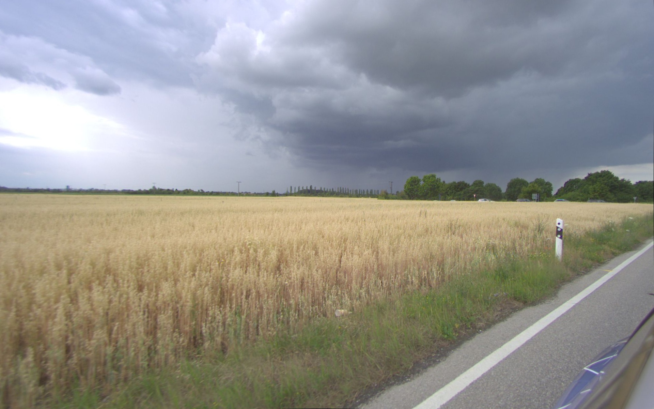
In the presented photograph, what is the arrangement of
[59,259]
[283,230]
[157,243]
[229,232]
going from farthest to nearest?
1. [283,230]
2. [229,232]
3. [157,243]
4. [59,259]

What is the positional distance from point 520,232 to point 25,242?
1143cm

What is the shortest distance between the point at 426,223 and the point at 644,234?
1166 cm

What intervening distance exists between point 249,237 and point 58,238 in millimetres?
2689

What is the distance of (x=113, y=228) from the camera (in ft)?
20.4

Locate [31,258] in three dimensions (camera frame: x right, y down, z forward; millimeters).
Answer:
(-3078, 589, 3578)

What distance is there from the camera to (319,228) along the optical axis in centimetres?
700

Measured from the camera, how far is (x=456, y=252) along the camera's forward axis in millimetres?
7807

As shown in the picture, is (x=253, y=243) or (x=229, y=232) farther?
(x=229, y=232)

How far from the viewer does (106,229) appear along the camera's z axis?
6.01m

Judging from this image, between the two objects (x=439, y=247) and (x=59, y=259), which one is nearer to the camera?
(x=59, y=259)

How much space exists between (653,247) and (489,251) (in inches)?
316

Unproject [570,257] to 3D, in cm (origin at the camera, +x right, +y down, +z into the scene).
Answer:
(566, 125, 774)

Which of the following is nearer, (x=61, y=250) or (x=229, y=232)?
(x=61, y=250)

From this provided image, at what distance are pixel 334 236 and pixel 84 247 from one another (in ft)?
12.9

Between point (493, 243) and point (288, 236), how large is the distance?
19.1ft

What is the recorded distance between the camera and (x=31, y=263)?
350 cm

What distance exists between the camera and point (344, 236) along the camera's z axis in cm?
640

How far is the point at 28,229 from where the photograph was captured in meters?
6.46

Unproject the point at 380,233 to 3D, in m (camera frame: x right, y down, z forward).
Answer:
(1.24, 0.69, 7.23)

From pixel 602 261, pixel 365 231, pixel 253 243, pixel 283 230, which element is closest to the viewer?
pixel 253 243

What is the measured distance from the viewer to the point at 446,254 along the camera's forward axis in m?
7.05

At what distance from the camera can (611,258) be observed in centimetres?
885
